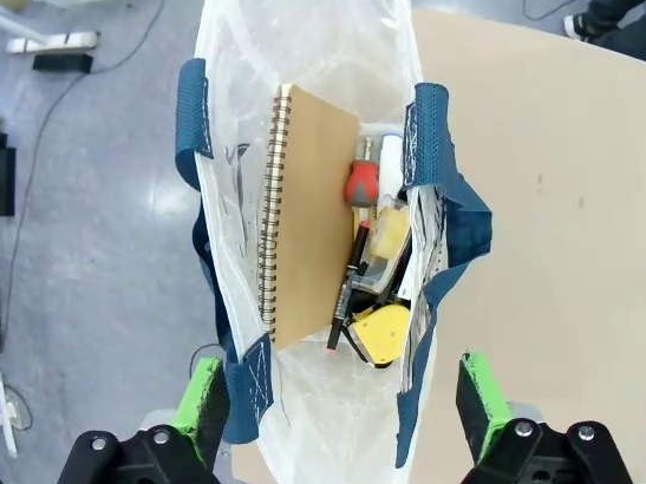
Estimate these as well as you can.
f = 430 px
The depth at pixel x=99, y=244 is 1.36 m.
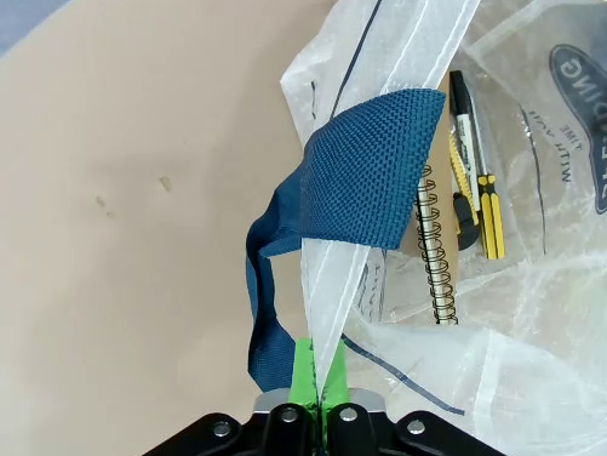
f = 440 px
The depth at pixel x=102, y=232 is 0.35 m.
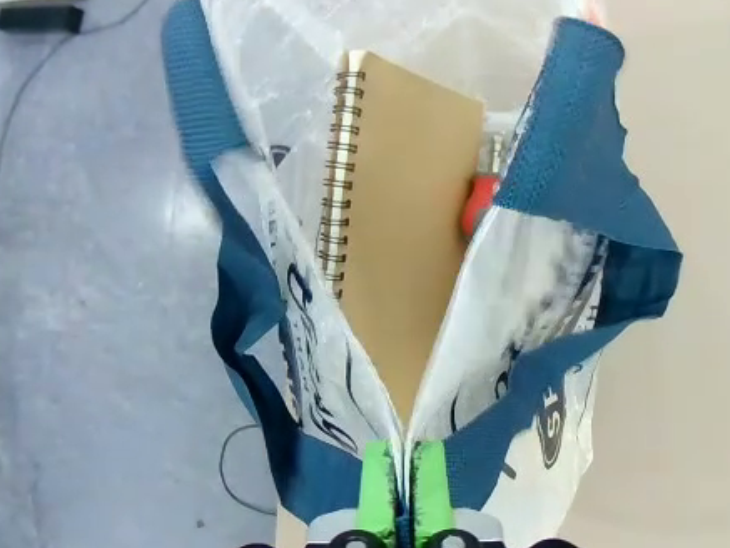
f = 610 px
The depth at pixel x=40, y=231 is 1.40 m.
